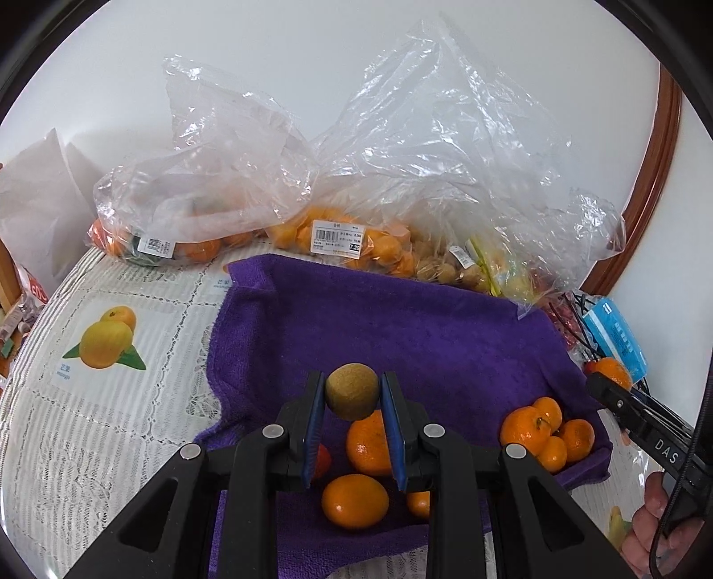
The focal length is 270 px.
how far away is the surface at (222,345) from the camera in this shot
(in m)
0.147

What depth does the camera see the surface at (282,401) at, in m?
0.168

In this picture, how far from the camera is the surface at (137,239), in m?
0.188

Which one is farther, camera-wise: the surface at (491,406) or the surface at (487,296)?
surface at (487,296)

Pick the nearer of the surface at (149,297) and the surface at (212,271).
surface at (149,297)

